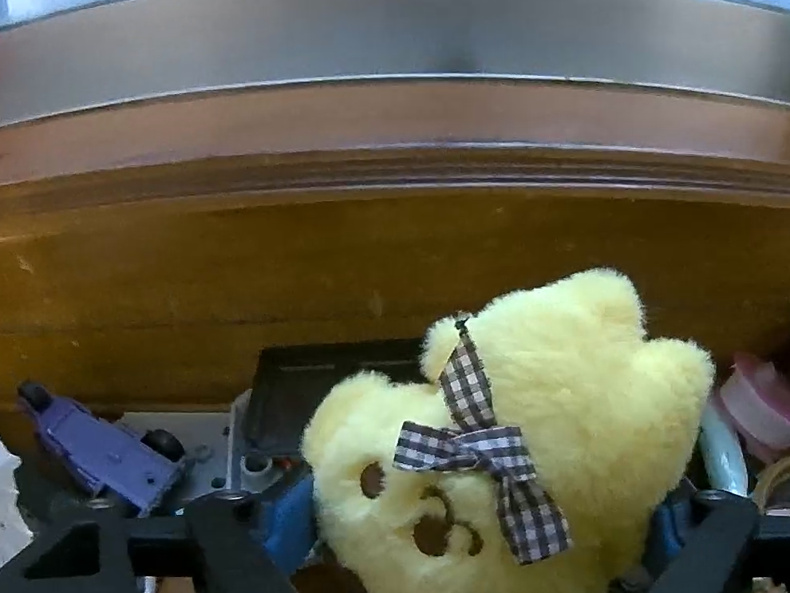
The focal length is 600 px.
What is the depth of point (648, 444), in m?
0.11
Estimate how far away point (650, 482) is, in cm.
10.8
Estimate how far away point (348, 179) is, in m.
0.17
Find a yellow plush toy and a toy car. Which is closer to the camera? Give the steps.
Yellow plush toy: pixel (602, 404), depth ≈ 10.9 cm
Toy car: pixel (118, 461), depth ≈ 16.1 cm
Comparison: 10.9 < 16.1
Closer to the camera: yellow plush toy
